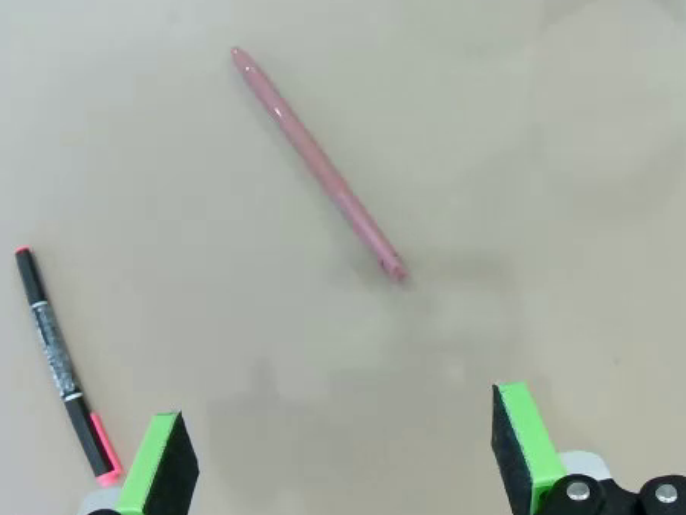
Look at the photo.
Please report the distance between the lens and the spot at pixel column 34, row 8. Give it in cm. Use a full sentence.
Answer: The camera sees the spot at pixel column 34, row 8 at a depth of 30.0 centimeters.
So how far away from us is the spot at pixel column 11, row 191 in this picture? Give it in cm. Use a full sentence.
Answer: From where the picture was taken, the spot at pixel column 11, row 191 is about 28.7 centimeters away.
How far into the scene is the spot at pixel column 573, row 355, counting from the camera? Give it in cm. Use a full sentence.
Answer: The spot at pixel column 573, row 355 appears at a camera distance of 23.6 centimeters.
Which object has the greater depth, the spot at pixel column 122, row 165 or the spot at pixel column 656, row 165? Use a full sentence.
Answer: Depth comparison of the spot at pixel column 122, row 165 and the spot at pixel column 656, row 165: the farther is the spot at pixel column 122, row 165.
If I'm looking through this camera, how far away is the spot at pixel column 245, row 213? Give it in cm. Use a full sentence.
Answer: The distance from the camera to the spot at pixel column 245, row 213 is 26.4 centimeters.
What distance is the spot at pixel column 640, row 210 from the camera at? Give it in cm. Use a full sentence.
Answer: The spot at pixel column 640, row 210 is at a depth of 23.7 centimeters.
